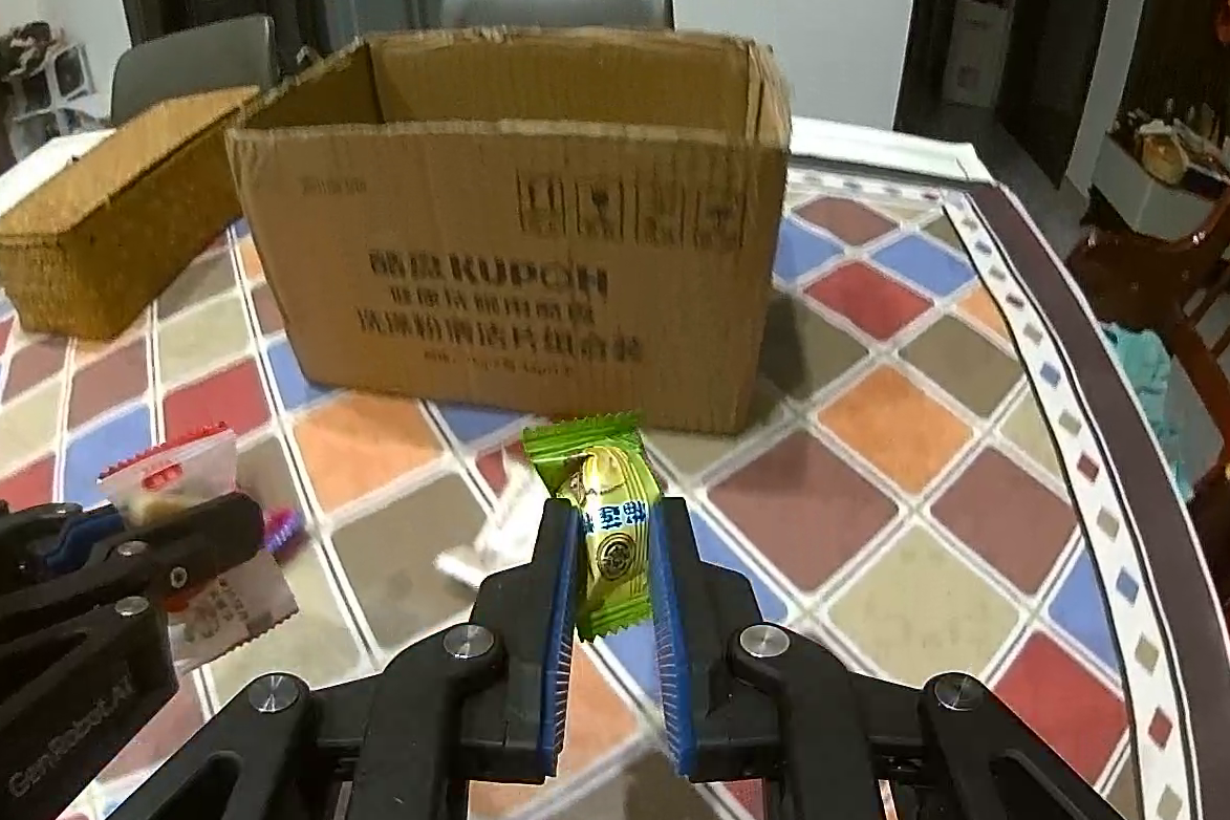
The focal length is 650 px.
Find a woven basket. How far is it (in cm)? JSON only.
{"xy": [87, 247], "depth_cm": 32.6}
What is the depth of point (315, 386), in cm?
32.9
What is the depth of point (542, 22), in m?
0.87
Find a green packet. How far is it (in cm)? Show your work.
Position in the image: (588, 460)
Opposite edges: (576, 419), (637, 621)
Apparent size = √((637 - 576)² + (621 - 419)²) = 211 px
Physical size ≈ 4.1 cm
Depth = focal length · physical size / apparent size = 650 · 4.1 / 211 = 12.6 cm
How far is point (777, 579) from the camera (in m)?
0.24
